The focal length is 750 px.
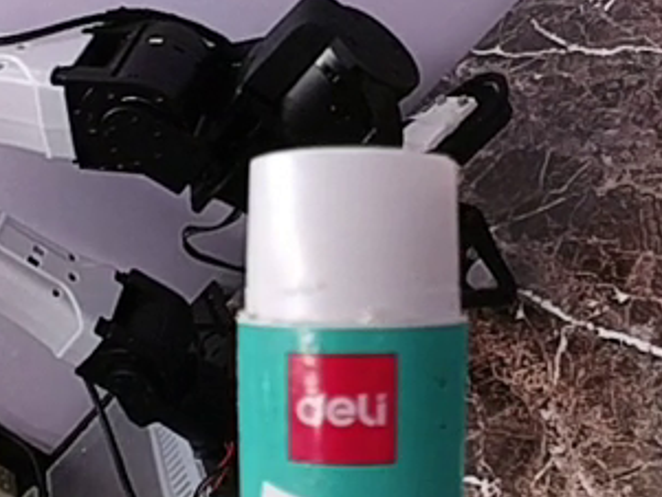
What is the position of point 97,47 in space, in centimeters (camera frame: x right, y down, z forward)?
(-12.2, -10.5, 37.2)

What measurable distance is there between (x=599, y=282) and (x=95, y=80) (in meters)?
0.310

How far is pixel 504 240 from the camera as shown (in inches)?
20.58

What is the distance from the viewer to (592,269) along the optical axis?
449 millimetres

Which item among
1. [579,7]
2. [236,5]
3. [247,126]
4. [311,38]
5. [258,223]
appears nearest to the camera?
[258,223]

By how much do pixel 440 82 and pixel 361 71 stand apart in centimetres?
41.1

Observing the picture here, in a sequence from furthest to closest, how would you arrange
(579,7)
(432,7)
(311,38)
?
(432,7), (579,7), (311,38)

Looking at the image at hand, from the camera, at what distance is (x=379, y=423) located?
67 mm

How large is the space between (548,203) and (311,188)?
0.472 metres

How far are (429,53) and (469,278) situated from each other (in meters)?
0.370

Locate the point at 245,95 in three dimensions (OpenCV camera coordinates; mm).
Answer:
(-42, -75, 362)

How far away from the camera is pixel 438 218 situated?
72mm

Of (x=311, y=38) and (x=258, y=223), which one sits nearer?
(x=258, y=223)

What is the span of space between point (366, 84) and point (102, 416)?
526 millimetres

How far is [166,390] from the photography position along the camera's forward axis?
519 mm

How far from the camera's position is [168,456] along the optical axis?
630 mm

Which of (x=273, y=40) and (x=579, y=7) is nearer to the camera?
(x=273, y=40)

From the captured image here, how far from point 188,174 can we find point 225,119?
0.113ft

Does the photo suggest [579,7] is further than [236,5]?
No

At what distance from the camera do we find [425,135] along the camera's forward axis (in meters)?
0.452

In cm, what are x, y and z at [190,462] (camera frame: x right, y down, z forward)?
(-11.8, 17.9, 60.6)

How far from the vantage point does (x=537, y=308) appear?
1.514 ft

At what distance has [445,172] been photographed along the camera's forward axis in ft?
0.241
